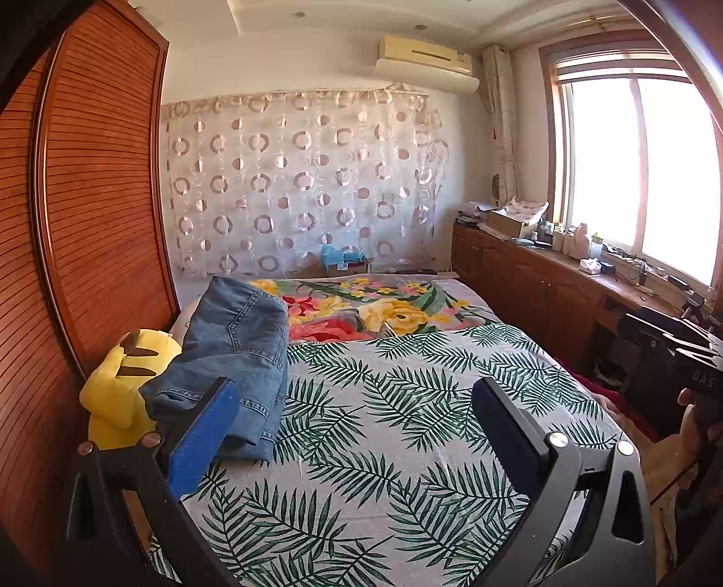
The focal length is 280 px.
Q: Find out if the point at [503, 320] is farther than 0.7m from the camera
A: yes
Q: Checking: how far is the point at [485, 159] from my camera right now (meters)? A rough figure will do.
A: About 2.02m.
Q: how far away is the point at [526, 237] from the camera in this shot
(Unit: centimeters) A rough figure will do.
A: Maybe 160cm.
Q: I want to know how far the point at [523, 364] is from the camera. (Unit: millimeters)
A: 448mm or so.
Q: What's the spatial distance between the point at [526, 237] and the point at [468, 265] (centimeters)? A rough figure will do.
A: Estimated: 56cm.
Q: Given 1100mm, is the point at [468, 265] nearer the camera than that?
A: no
